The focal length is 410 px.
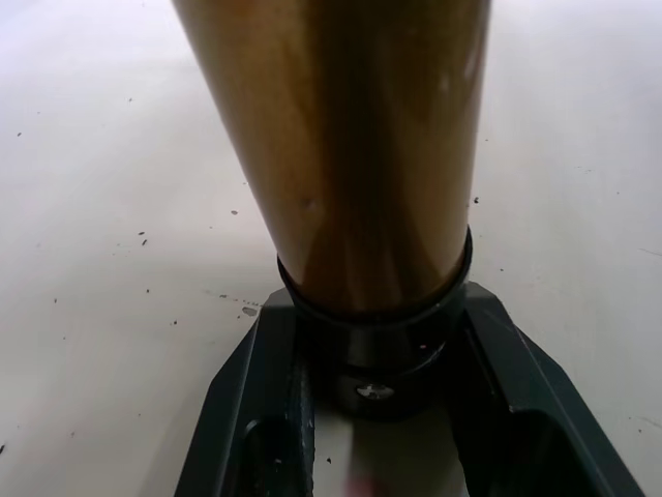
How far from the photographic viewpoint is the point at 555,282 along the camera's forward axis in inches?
4.21

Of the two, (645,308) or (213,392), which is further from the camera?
(645,308)

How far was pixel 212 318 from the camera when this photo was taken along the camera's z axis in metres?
0.104

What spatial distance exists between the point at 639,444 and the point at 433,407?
0.042 metres

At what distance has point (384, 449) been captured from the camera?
0.082 m

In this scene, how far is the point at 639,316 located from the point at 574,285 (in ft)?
0.051

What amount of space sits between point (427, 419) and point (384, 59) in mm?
67

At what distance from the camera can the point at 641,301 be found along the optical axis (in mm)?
100

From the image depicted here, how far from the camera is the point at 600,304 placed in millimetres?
101

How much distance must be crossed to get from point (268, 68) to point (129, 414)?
0.082m

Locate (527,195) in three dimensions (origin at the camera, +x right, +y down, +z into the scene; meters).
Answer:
(0.062, -0.016, 0.127)

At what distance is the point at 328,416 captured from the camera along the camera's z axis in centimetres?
8.5

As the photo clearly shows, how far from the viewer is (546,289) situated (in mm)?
106

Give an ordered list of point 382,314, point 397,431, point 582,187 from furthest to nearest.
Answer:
point 582,187, point 397,431, point 382,314

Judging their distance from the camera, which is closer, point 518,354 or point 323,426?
point 518,354

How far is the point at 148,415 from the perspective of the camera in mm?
90

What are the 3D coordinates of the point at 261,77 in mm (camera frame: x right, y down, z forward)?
(-8, -21, 50)

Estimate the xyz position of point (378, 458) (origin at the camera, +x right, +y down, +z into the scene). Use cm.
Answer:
(1.0, 4.2, 8.2)

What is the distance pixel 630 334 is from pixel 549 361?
49mm

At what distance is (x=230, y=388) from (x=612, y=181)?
0.427ft

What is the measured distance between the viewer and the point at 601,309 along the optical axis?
0.100 m

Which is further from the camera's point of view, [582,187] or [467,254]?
[582,187]

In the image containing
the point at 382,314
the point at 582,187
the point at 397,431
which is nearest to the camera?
the point at 382,314
